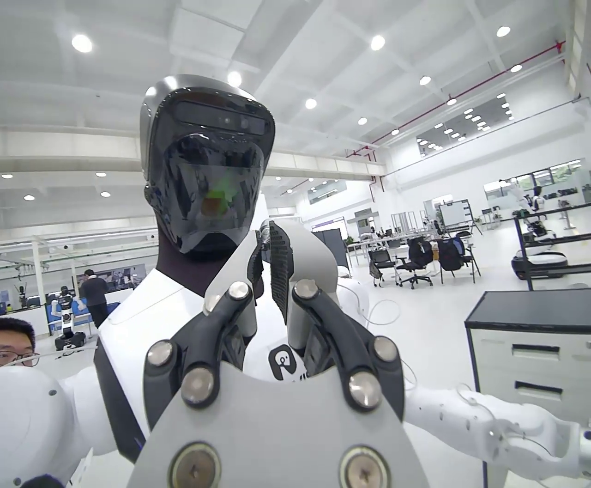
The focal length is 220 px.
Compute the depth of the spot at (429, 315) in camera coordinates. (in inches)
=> Roughly 94.5 in.
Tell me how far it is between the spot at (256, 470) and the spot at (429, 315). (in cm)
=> I'd say 299.3 cm.
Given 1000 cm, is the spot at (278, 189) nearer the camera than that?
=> yes
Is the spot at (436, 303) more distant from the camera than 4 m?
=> no
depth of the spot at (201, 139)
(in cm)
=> I'd say 25.3 cm.
